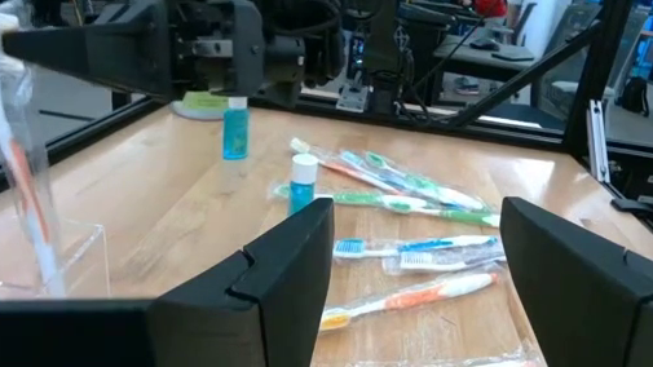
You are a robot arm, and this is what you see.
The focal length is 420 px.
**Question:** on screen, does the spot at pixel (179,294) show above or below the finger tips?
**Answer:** below

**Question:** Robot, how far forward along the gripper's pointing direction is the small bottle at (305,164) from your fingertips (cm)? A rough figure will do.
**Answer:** 24 cm

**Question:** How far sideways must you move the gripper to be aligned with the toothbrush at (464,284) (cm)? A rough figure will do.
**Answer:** right 7 cm

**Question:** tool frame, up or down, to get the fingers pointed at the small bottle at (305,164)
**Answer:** down

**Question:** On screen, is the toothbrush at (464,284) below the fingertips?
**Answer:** yes

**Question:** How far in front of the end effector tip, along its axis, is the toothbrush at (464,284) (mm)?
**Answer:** 207 mm

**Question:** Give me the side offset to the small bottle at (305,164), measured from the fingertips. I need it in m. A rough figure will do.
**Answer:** left 0.07 m

